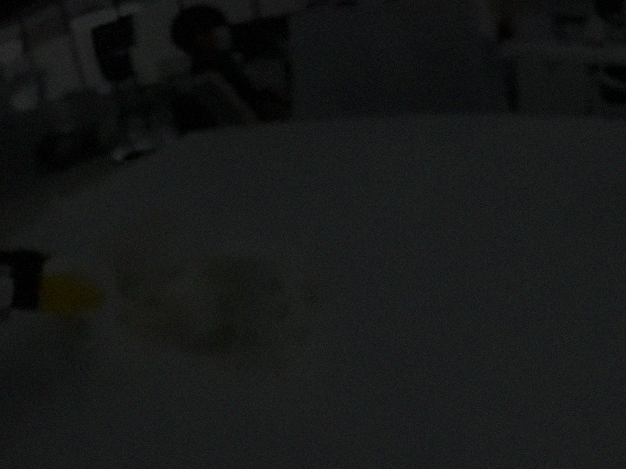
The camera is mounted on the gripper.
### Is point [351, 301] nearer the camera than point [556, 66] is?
yes

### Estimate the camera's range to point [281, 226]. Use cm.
58.9 cm

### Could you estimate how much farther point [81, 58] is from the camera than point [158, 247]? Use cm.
509.2 cm

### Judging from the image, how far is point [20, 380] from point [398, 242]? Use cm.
36.9 cm

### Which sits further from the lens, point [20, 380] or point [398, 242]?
point [398, 242]

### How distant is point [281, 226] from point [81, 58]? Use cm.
595.6 cm

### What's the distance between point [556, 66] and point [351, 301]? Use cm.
254.8 cm

